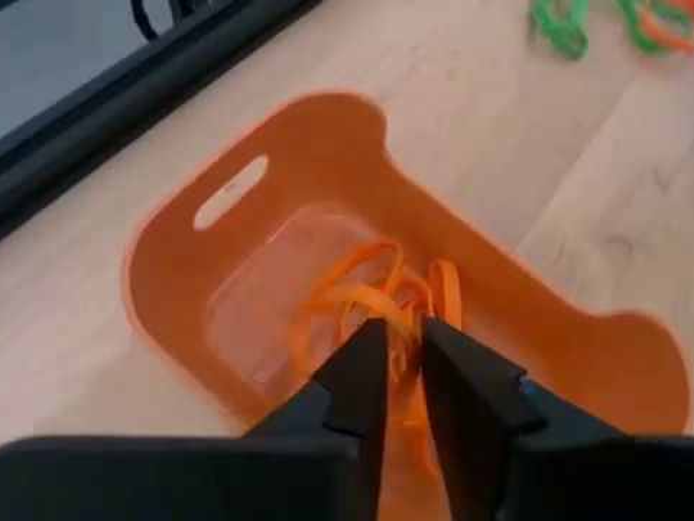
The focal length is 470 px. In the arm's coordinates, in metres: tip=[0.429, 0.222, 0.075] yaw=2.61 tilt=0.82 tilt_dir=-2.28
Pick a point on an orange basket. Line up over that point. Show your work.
Orange basket: at (304, 193)
Where the gripper would land: (351, 401)
Offset right in the picture ≈ -0.024 m
Offset up in the picture ≈ 0.075 m
Picture right, in the arm's axes = (cos(yaw), sin(yaw)) = (cos(2.61), sin(2.61)) = (-0.862, 0.507)
Picture up, in the arm's axes = (-sin(yaw), cos(yaw)) = (-0.507, -0.862)
Move = offset right · picture right + offset up · picture up = -0.024 · (-0.862, 0.507) + 0.075 · (-0.507, -0.862) = (-0.017, -0.077) m
New position = tip + move = (0.429, 0.222) + (-0.017, -0.077) = (0.412, 0.145) m
Distance to move = √((-0.017)² + (-0.077)²) = 0.079 m
Lined up before the move (within 0.02 m)? 0.079 ≥ 0.02, so no
